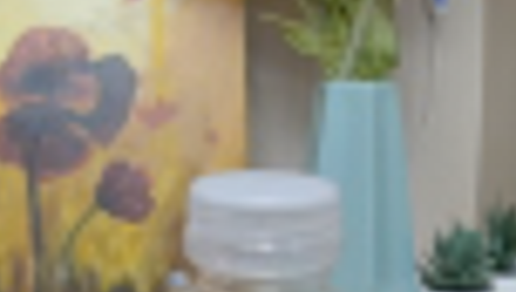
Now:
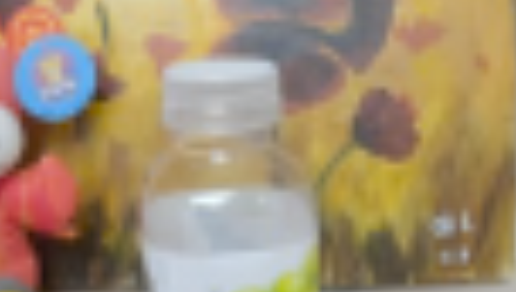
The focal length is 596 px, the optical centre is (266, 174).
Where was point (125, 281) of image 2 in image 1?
out of view
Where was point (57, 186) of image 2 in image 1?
out of view
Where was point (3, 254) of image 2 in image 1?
out of view
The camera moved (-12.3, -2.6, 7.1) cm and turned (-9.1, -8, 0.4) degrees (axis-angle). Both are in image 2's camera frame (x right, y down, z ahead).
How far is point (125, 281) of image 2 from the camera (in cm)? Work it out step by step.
In image 1: out of view, so can't triangulate
Depth ≈ 40.5 cm
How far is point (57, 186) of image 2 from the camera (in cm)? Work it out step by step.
In image 1: out of view, so can't triangulate
Depth ≈ 34.1 cm
